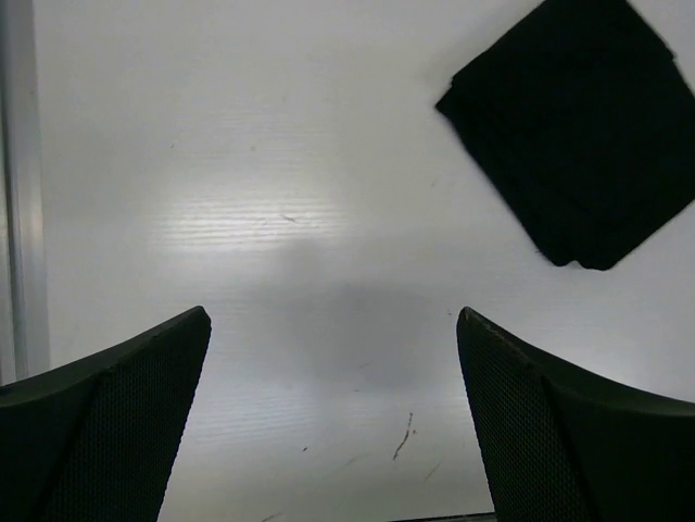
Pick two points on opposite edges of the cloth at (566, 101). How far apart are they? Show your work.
True size ≈ 19.9 cm
Opposite edges: (510, 31), (664, 223)
Size in pixels = √((664 - 510)² + (223 - 31)²) = 246 px
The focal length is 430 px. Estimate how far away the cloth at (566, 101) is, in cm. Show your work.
Depth = focal length × true size / size in pixels = 430 × 19.9 / 246 = 34.8 cm
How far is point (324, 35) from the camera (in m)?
0.318
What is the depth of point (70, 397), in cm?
7.6
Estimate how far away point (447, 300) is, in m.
0.337
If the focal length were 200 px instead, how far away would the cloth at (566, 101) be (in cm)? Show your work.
Depth = focal length × true size / size in pixels = 200 × 19.9 / 246 = 16.2 cm
